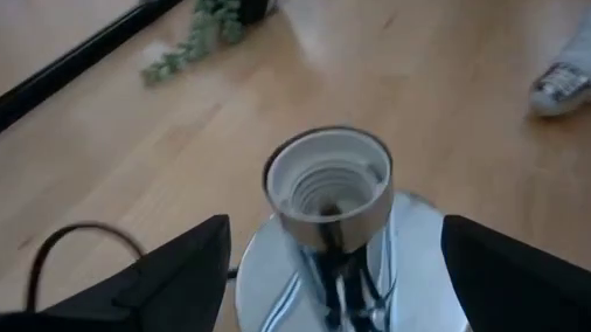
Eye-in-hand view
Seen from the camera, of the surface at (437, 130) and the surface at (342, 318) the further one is the surface at (437, 130).
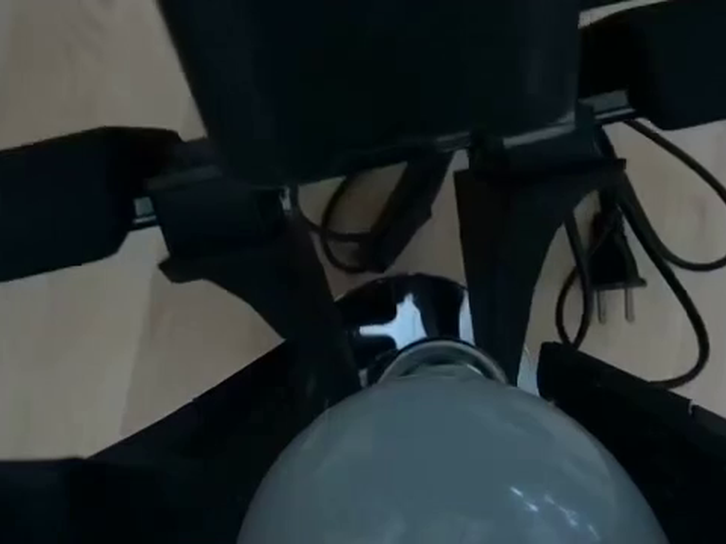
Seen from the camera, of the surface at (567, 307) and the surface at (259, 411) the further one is the surface at (567, 307).
